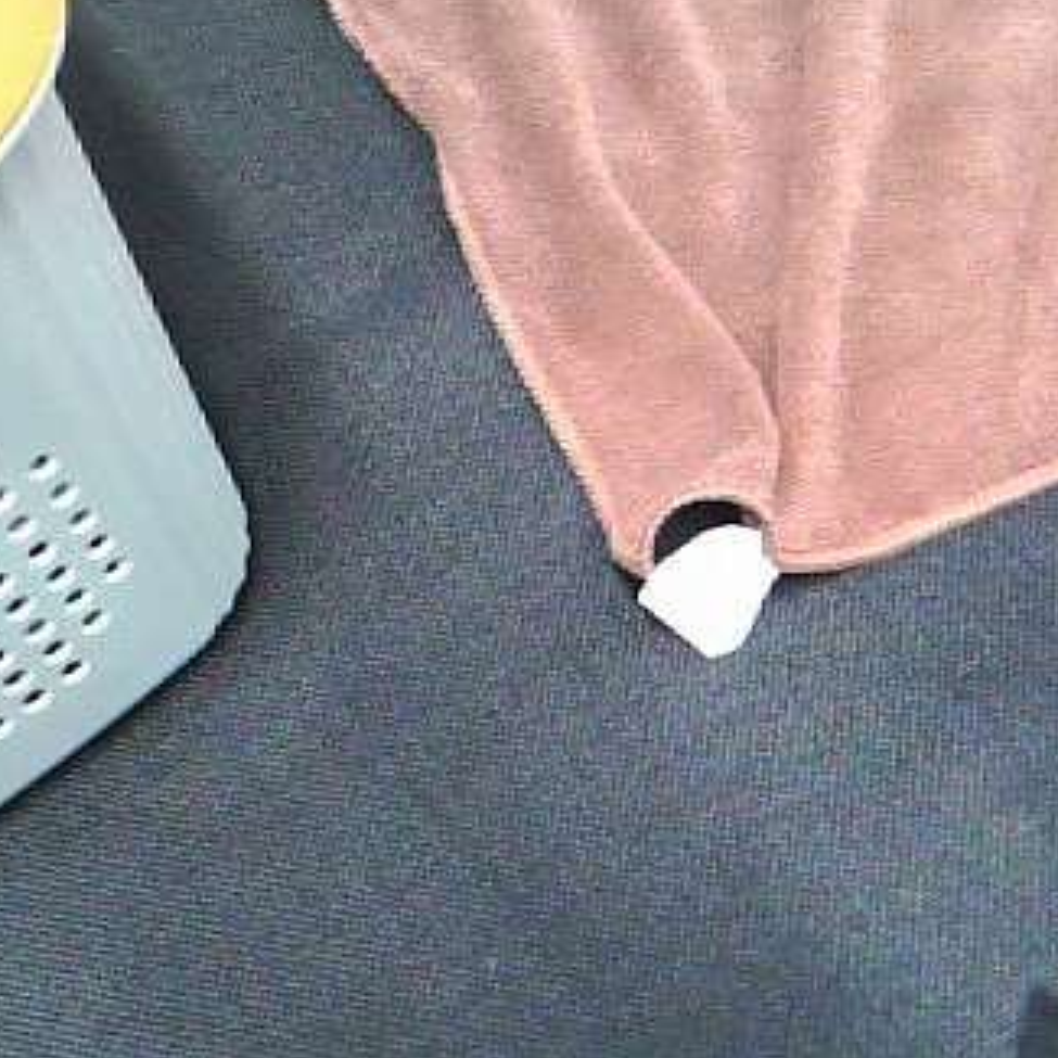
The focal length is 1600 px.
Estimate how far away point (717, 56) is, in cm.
45.7
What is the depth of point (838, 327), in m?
0.404
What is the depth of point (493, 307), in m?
0.431
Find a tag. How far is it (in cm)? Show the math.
Position in the image: (701, 590)
Edges: (677, 632), (758, 530)
Size in pixels = √((758 - 677)² + (632 - 530)²) = 130 px
Actual size ≈ 3.0 cm
Depth = focal length × actual size / size in pixels = 1600 × 3.0 / 130 = 36.9 cm
